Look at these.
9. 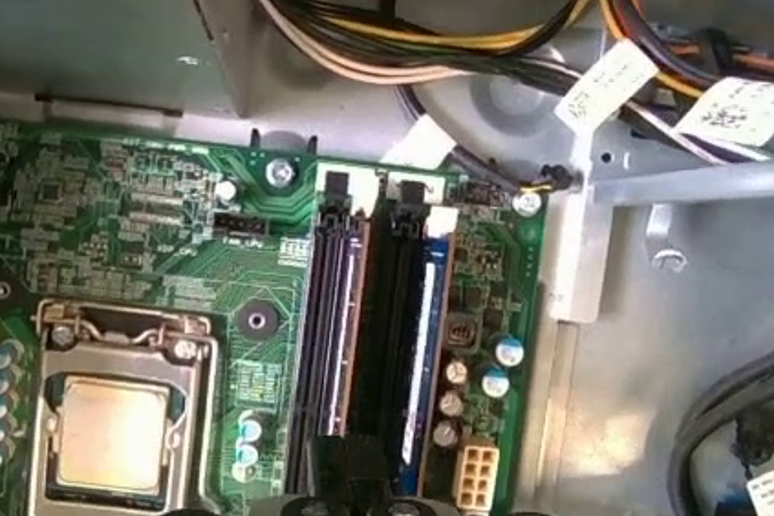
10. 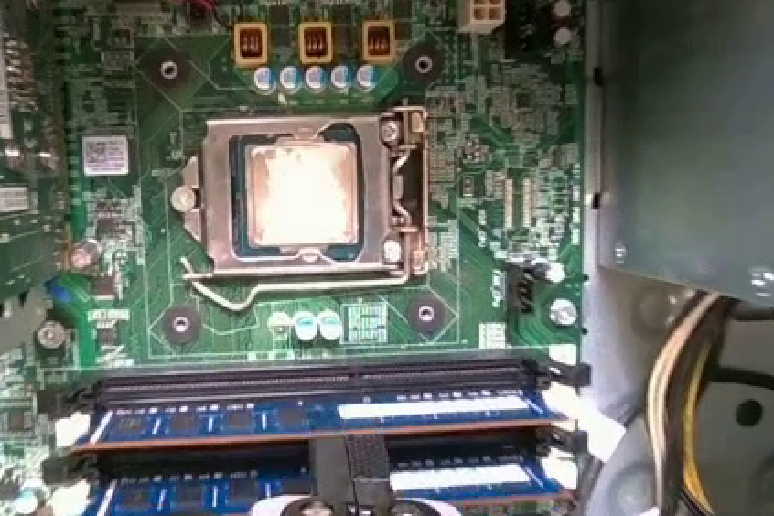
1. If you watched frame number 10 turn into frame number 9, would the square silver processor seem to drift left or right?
Left
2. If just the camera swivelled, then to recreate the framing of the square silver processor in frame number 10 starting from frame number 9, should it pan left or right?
Left
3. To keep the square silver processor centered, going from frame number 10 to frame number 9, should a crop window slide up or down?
Down
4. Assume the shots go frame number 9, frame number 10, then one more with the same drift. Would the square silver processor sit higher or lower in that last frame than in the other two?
Higher
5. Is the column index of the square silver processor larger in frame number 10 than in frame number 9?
Yes
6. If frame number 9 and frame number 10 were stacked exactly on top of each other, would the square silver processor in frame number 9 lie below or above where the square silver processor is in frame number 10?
Below
